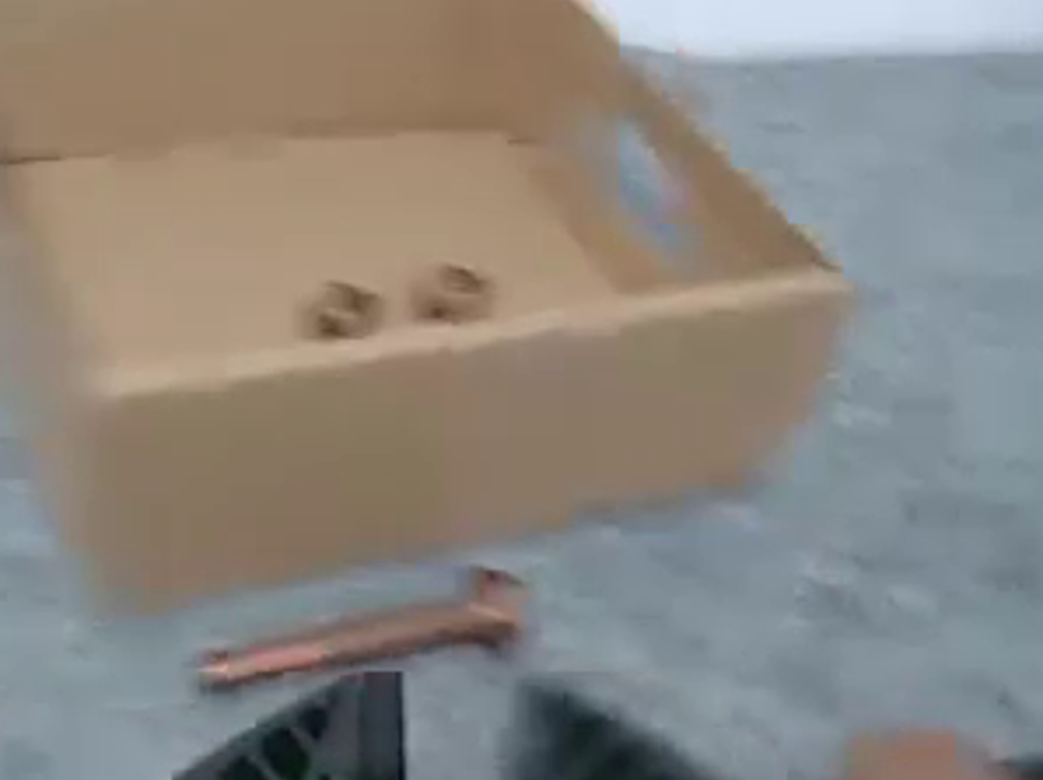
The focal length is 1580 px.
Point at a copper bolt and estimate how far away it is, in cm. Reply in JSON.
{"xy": [488, 620], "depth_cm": 36.0}
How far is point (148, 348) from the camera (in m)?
0.42
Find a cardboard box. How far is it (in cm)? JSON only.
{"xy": [201, 134], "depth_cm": 49.6}
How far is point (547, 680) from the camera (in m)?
0.36
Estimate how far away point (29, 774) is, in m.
0.32
